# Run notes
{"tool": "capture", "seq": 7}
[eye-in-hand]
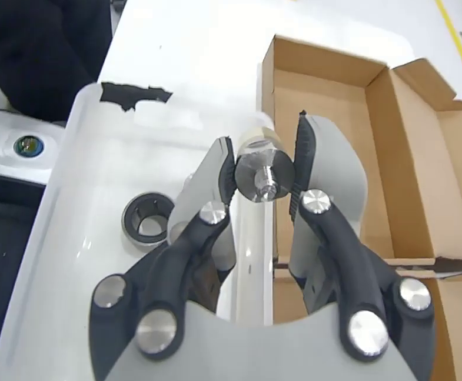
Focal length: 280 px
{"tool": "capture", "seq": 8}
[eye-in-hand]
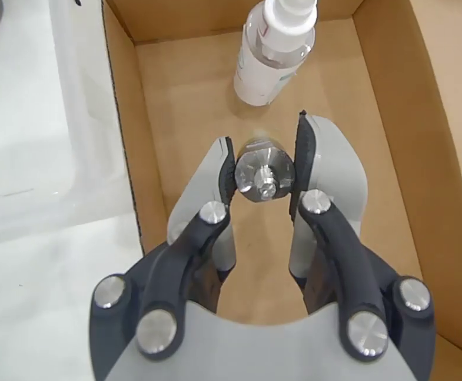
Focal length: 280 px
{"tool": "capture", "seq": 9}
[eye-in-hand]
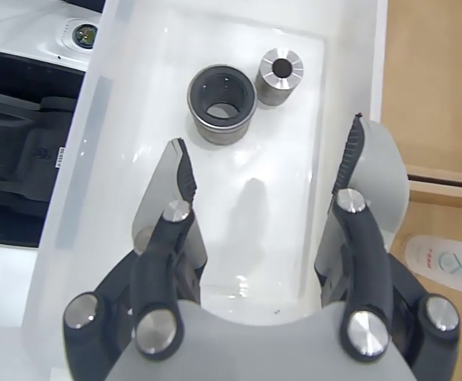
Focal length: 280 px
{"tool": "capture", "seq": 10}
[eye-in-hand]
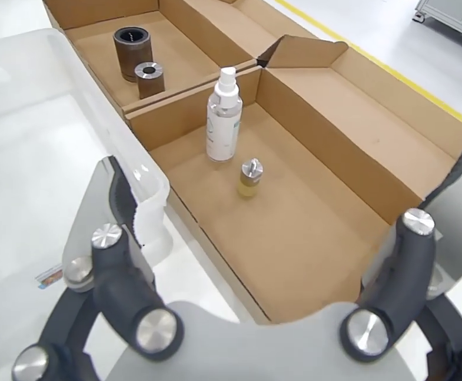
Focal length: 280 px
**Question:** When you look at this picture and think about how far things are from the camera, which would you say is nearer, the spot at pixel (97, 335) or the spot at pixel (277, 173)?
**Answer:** The spot at pixel (97, 335).

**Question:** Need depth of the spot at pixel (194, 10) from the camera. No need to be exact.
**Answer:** 48 cm.

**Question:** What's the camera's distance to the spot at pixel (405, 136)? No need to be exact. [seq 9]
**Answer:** 27 cm.

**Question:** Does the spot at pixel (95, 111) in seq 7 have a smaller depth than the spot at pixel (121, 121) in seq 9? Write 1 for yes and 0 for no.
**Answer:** 0

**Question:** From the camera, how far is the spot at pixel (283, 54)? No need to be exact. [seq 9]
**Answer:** 22 cm.

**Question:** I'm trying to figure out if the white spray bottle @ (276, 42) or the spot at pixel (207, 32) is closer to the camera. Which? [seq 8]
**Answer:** The white spray bottle @ (276, 42).

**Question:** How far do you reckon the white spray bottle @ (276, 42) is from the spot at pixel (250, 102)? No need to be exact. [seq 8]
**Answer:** 9 cm.

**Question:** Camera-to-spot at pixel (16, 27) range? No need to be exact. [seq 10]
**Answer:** 51 cm.

